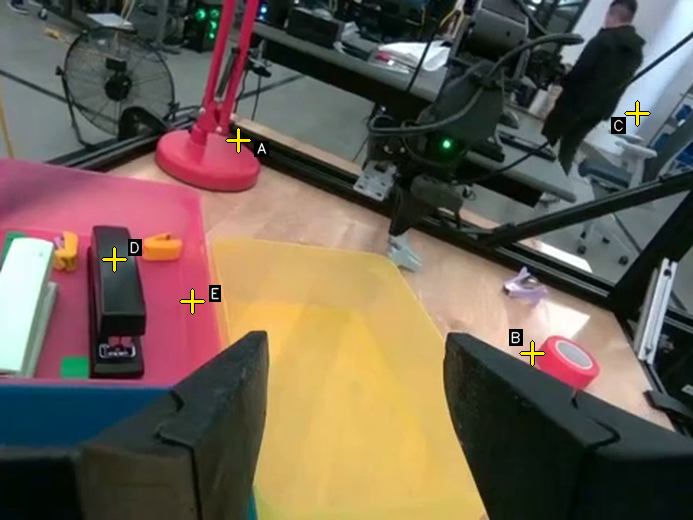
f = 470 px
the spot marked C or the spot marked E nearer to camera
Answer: spot marked E
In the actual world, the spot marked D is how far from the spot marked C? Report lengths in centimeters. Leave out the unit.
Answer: 484.0
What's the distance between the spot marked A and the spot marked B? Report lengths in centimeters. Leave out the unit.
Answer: 53.7
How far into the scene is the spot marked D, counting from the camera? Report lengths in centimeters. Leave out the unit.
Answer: 35.5
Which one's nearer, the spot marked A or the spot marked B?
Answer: spot marked B
